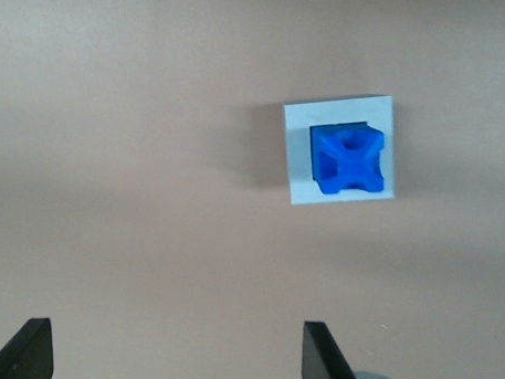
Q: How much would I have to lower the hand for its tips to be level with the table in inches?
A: Approx. 12.6 inches
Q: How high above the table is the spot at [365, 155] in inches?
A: Approx. 3.7 inches
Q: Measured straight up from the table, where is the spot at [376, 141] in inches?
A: Approx. 3.5 inches
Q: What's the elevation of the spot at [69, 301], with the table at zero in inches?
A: Approx. 0.0 inches
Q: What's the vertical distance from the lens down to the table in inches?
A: Approx. 18.2 inches
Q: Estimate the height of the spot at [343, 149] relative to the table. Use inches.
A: Approx. 3.6 inches
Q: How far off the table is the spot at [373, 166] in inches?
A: Approx. 3.6 inches
